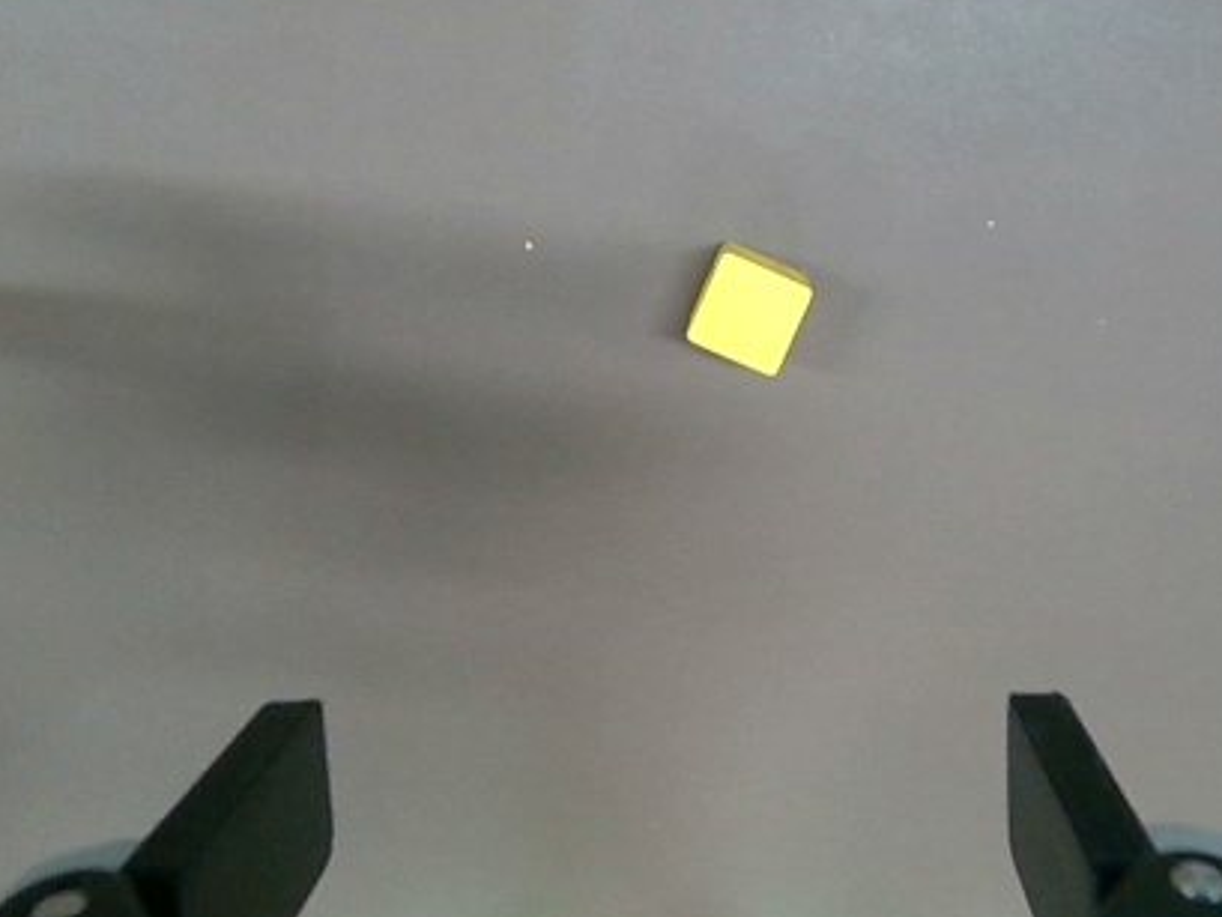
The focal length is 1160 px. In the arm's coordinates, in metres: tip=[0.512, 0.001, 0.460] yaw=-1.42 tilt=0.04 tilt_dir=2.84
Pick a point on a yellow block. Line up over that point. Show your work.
Yellow block: pixel (754, 300)
Where the gripper would land: (731, 289)
Offset right in the picture ≈ 0.010 m
Offset up in the picture ≈ -0.006 m
Picture right, in the arm's axes = (cos(yaw), sin(yaw)) = (cos(-1.42), sin(-1.42)) = (0.150, -0.989)
Picture up, in the arm's axes = (-sin(yaw), cos(yaw)) = (0.989, 0.150)
Move = offset right × picture right + offset up × picture up = 0.010 × (0.150, -0.989) + (-0.006) × (0.989, 0.150) = (-0.004, -0.011) m
New position = tip + move = (0.512, 0.001) + (-0.004, -0.011) = (0.508, -0.010) m
Length of the move = √((-0.004)² + (-0.011)²) = 0.012 m
Lined up before the move (within 0.02 m)? 0.012 < 0.02, so yes
